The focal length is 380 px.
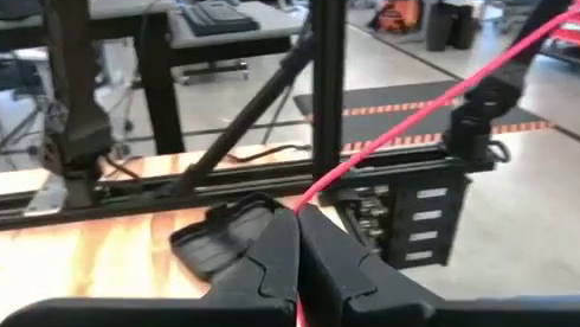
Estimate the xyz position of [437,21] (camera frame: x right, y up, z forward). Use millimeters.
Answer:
(1531, 1483, 4126)

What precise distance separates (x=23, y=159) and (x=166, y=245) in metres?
2.318

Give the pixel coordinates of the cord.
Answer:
[433, 104]

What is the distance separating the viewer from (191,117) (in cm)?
278.8

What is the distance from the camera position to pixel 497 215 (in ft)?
5.730

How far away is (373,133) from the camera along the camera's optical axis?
96.52 inches

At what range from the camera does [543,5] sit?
49.4 cm

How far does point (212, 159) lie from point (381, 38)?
4635 millimetres

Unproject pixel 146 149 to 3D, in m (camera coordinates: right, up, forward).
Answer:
(-0.923, 0.087, 2.382)

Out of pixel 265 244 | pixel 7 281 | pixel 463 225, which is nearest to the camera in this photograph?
pixel 265 244

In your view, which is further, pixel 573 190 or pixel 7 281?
pixel 573 190

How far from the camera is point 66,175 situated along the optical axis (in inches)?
20.17

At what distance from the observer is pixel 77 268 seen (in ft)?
1.500

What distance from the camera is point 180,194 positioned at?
0.563 m

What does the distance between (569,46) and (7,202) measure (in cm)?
410.2

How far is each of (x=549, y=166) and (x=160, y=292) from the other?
225.6 centimetres

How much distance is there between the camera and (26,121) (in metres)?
2.565

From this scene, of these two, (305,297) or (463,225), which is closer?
(305,297)
